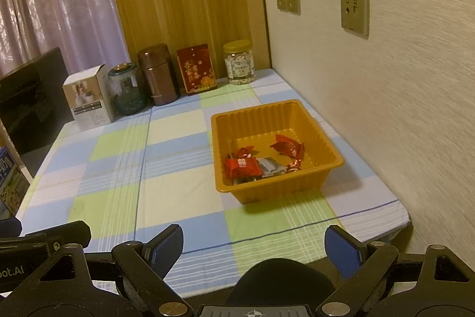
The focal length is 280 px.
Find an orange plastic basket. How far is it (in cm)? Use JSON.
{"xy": [253, 126], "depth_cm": 65.6}
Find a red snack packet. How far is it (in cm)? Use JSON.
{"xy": [237, 167], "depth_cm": 49.4}
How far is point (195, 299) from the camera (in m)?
0.36
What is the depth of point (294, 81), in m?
0.84
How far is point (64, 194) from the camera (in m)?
0.58
